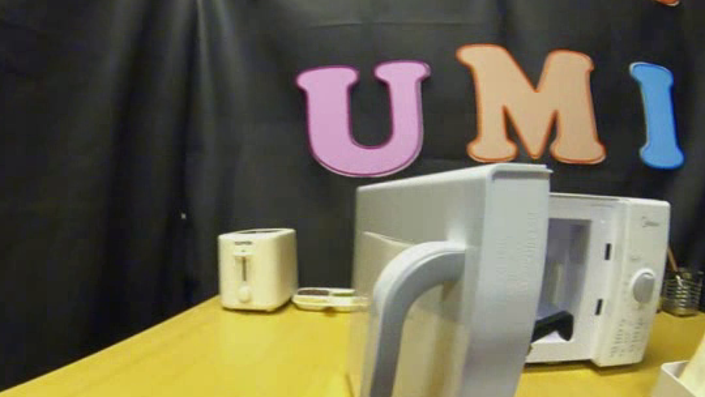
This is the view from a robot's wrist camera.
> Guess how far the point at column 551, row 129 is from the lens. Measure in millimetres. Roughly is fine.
860 millimeters.
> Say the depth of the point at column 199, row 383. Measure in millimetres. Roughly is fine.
400 millimeters.
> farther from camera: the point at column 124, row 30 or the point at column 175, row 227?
The point at column 175, row 227.
